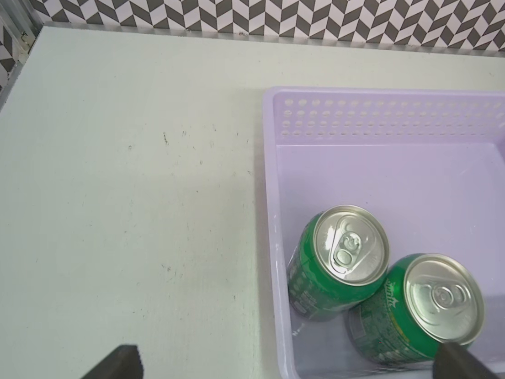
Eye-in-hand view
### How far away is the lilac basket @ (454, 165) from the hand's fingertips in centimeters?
38.6 cm.

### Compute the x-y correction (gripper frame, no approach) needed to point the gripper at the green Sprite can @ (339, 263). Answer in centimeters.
Right by 4.6 cm, down by 5.3 cm.

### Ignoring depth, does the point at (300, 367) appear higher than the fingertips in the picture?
No.

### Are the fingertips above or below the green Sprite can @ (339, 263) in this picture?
Below.

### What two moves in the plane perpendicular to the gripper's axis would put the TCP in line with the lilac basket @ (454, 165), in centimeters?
Right by 23.7 cm, down by 8.0 cm.

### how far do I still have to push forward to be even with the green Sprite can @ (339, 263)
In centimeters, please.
9.5 cm.

